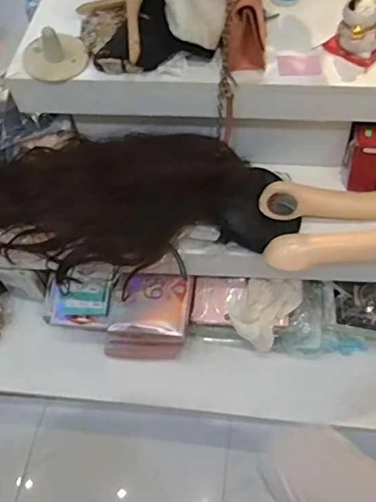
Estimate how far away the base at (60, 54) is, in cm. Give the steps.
Opposite edges: (22, 56), (89, 56)
Physical span: about 14.9 cm
Apparent span = 89 - 22 = 67 px
Focal length: about 510 px
Distance from the camera = focal length * physical span / apparent span = 510 * 14.9 / 67 = 113.4 cm
